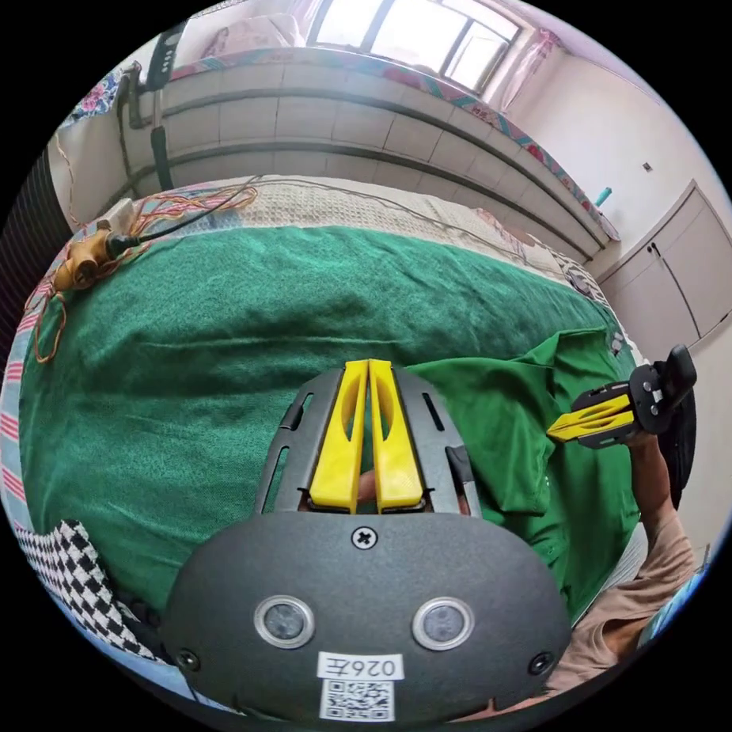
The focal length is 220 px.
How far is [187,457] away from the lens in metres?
0.148

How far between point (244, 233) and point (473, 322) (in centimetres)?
32.7

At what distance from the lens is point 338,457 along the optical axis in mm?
73

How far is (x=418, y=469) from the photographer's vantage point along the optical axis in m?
0.069

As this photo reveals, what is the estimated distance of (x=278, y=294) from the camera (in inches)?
7.88

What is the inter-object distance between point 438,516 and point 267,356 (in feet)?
0.613

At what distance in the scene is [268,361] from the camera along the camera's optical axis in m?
0.192

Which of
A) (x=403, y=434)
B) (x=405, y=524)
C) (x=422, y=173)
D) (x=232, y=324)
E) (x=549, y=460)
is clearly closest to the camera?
(x=405, y=524)

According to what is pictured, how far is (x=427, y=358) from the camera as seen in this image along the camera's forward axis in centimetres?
24.1

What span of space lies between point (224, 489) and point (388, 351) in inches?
7.86

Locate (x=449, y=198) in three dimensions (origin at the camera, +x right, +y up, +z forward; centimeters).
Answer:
(48.3, 97.9, 102.4)

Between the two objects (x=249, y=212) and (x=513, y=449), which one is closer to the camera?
(x=513, y=449)

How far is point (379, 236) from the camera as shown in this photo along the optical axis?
11.11 inches

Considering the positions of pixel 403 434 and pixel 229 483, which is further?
pixel 229 483

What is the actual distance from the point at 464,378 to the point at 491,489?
12.6 centimetres

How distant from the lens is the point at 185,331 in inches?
6.61

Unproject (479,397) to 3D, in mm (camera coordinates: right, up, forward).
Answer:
(131, -36, 234)

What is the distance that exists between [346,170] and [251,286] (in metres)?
1.048

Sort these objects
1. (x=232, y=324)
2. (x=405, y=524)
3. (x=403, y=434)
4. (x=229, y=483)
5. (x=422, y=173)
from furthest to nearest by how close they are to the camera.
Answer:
(x=422, y=173) > (x=232, y=324) > (x=229, y=483) > (x=403, y=434) > (x=405, y=524)

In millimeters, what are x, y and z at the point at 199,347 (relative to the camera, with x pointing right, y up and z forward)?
(-154, 17, 171)

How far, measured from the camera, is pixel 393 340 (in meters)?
0.231

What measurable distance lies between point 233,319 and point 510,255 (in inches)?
23.11
